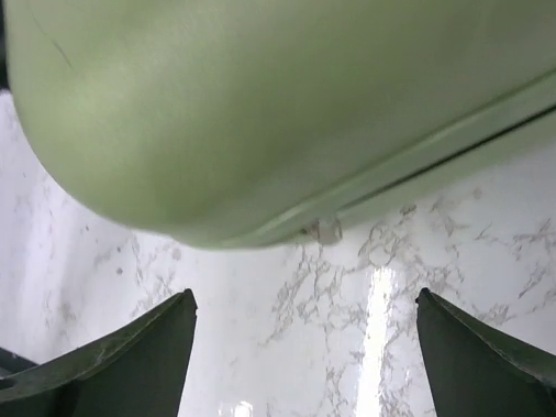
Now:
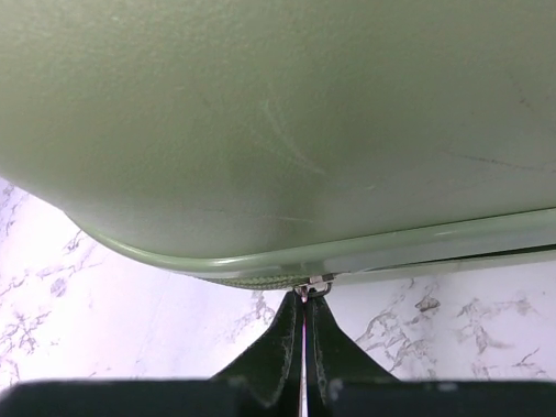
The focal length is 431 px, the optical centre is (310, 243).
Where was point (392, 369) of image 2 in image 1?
[389, 261]
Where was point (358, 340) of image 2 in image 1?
[364, 245]
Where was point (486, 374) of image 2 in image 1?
[455, 250]
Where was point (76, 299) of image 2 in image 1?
[188, 259]
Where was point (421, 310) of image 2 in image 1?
[404, 214]
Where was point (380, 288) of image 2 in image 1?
[374, 205]
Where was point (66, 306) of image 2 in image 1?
[183, 265]
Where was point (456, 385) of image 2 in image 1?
on the gripper
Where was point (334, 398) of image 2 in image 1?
on the gripper
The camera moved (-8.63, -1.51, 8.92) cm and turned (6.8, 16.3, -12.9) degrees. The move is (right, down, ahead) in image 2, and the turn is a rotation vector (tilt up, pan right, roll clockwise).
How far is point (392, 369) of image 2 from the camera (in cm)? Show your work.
Same point in image 1: (389, 261)
Lens distortion: small
With the camera's turn undone = (389, 261) rotated by (-6.8, -16.3, 12.9) degrees = (255, 316)
Shift in x = 255 - 392 = -137 px
Pixels from centre = 255 - 310 = -55 px
Depth = (focal length * move right - pixels from centre * move ahead) / shift = (431 * (-8.63) - (-55) * 8.92) / (-137) = (-3719.53 - (-490.6)) / (-137) = -3228.93 / (-137) = 23.6 cm
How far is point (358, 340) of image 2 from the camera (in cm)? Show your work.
Same point in image 1: (364, 245)
Lens distortion: small
With the camera's turn undone = (364, 245) rotated by (-6.8, -16.3, 12.9) degrees = (234, 295)
Shift in x = 234 - 358 = -124 px
Pixels from centre = 234 - 310 = -76 px
Depth = (focal length * move right - pixels from centre * move ahead) / shift = (431 * (-8.63) - (-76) * 8.92) / (-124) = (-3719.53 - (-677.92)) / (-124) = -3041.61 / (-124) = 24.5 cm
